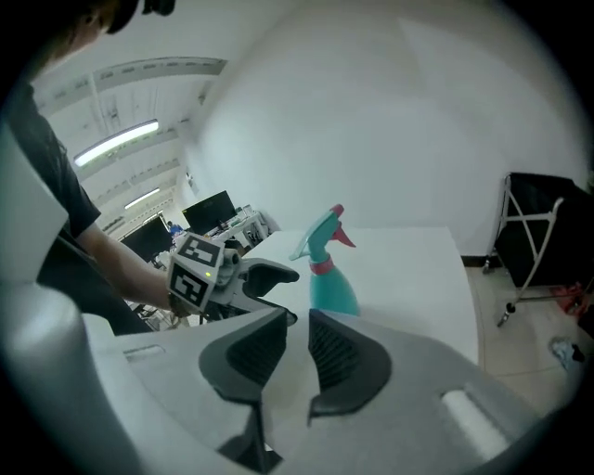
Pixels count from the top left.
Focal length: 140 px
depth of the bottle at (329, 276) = 20 centimetres
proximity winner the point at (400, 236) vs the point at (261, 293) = The point at (261, 293)
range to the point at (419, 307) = 19 centimetres
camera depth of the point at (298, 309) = 31 centimetres
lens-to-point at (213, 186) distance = 230 centimetres
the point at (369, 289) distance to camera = 28 centimetres
